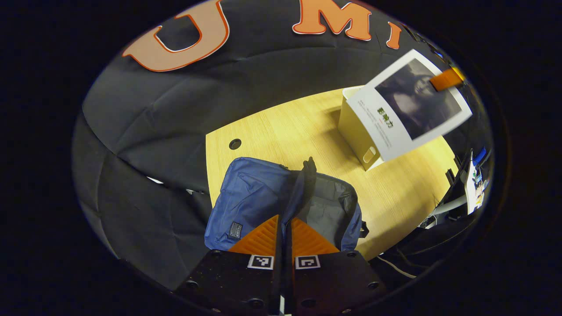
<question>Based on this photo, what's the distance between the point at (319, 238) and the point at (169, 192)? (Unit: centimetres) No need to be exact. Write numbers in words.</question>
<answer>eighty-four centimetres</answer>
<question>Based on this photo, what's the distance between the point at (316, 253) and the point at (244, 106)? (Unit: centimetres) No need to be exact. Write numbers in words.</question>
<answer>fifty-eight centimetres</answer>
<question>Based on this photo, what's the distance between the point at (221, 120) and the point at (338, 100)? (Unit: centimetres) No need to be exact. Write numbers in words.</question>
<answer>fifty-one centimetres</answer>
<question>Say the depth of the point at (221, 120). (Unit: centimetres) No need to be exact. Write numbers in words.</question>
<answer>fifty-four centimetres</answer>
<question>I need to know which of the point at (169, 192) and the point at (316, 253) is farther from the camera.</question>
<answer>the point at (169, 192)</answer>
<question>The point at (244, 106) nearer to the lens than the point at (319, 238)? Return a boolean.</question>
<answer>false</answer>
<question>Camera distance of the point at (201, 99)? (Unit: centimetres) No need to be exact. Write numbers in words.</question>
<answer>forty centimetres</answer>
<question>Please report the distance between the lens and the point at (338, 100). (Unit: centimetres) No need to be exact. Write numbers in words.</question>
<answer>fifty-two centimetres</answer>
